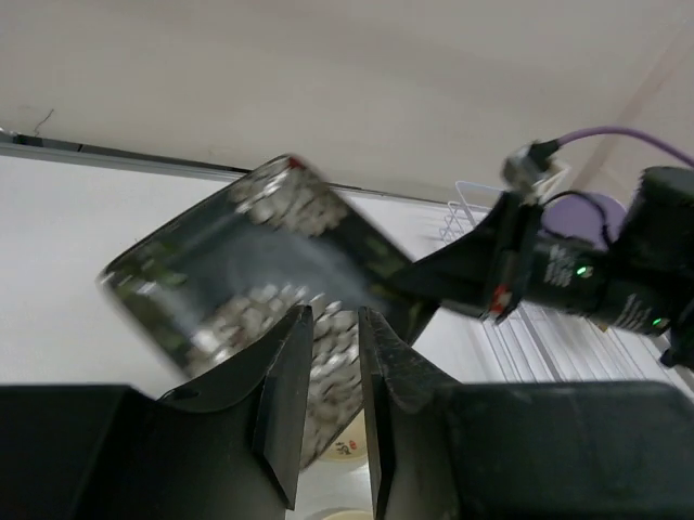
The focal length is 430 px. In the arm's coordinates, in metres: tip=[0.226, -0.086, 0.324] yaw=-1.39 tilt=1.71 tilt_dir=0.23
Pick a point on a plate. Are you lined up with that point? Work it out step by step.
Plate: pixel (261, 272)
Where the gripper would land if lowered vertically: below the picture
Gap right in the picture: about -0.026 m
Gap up in the picture: about 0.119 m
Picture right, in the arm's axes = (cos(yaw), sin(yaw)) = (cos(-1.39), sin(-1.39)) = (0.180, -0.984)
Picture up, in the arm's axes = (-sin(yaw), cos(yaw)) = (0.984, 0.180)
Move = gap right * picture right + gap up * picture up = -0.026 * (0.180, -0.984) + 0.119 * (0.984, 0.180) = (0.112, 0.047) m
Target = tip + move = (0.226, -0.086) + (0.112, 0.047) = (0.338, -0.039) m
Distance to move = sqrt(0.112^2 + 0.047^2) = 0.121 m
Lined up (within 0.02 m)? 0.121 >= 0.02, so no
